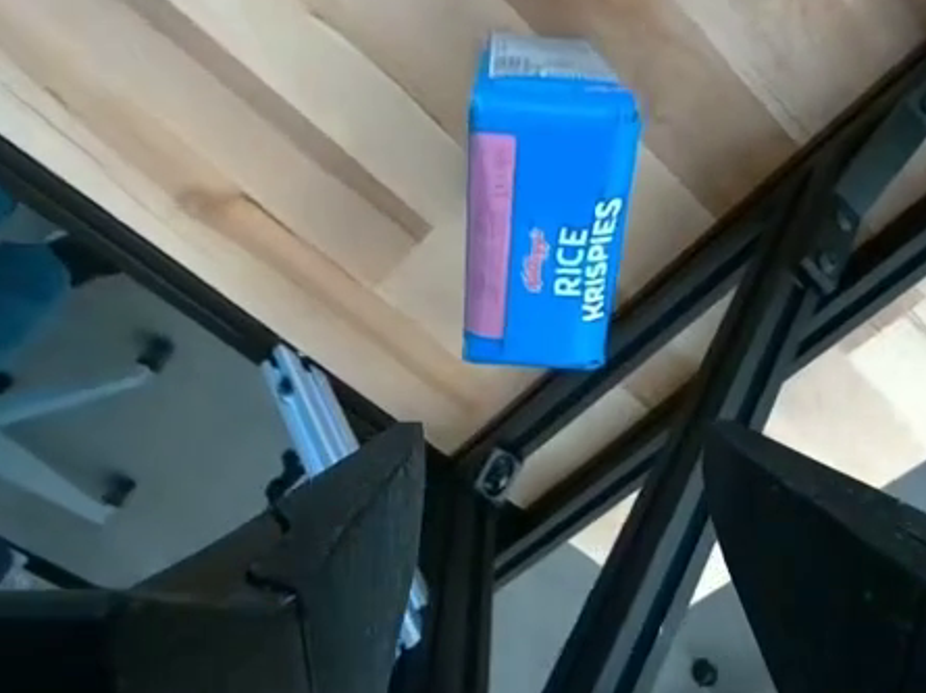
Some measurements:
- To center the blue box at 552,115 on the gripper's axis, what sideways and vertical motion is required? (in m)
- Move 0.001m left and 0.048m up.
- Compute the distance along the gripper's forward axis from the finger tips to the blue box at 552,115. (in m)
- Around 0.070m forward.
